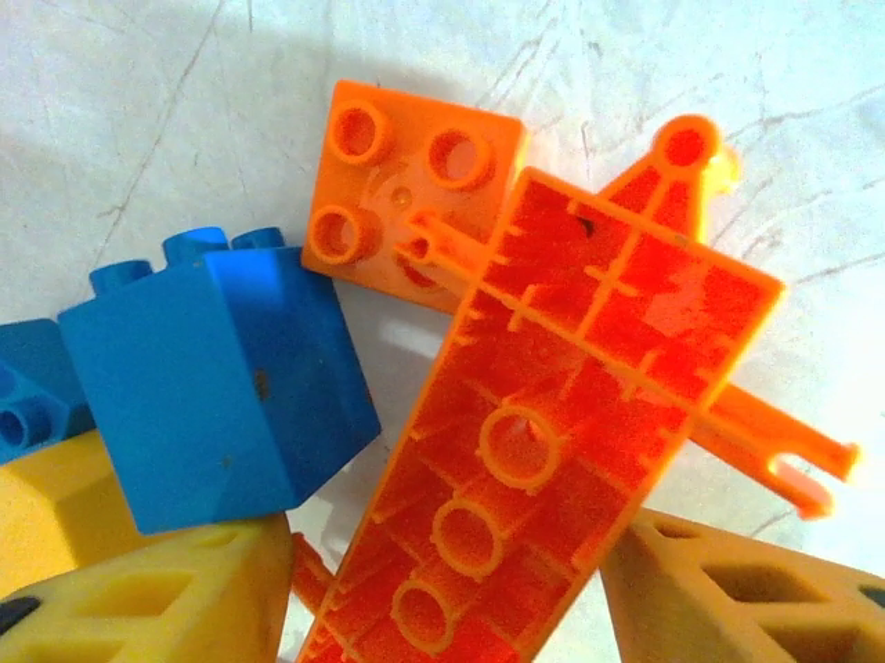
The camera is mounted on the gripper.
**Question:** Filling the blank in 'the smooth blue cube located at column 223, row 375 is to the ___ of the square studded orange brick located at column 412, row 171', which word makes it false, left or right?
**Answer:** right

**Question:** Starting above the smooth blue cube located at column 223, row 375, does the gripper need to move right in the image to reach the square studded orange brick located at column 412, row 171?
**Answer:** yes

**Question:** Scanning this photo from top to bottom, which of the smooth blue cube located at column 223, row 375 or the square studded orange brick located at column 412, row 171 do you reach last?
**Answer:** the smooth blue cube

